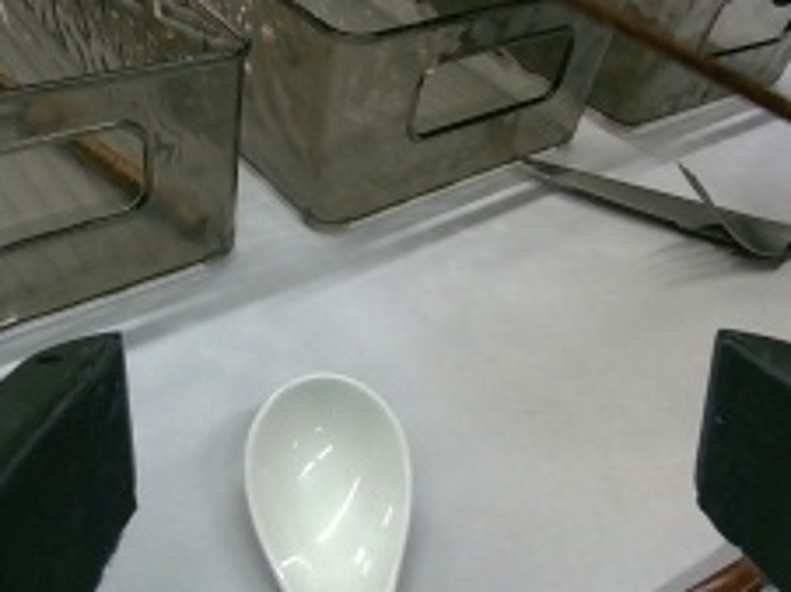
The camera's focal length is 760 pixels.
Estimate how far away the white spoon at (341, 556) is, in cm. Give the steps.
Real size ≈ 3.2 cm
Edges: (267, 556), (400, 556)
Size in the image = 400 − 267 = 133 px
Distance from the camera = focal length × real size ÷ size in the image = 760 × 3.2 ÷ 133 = 18.3 cm
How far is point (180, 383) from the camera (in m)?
0.22
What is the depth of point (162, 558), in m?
0.18
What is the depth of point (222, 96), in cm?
21.7
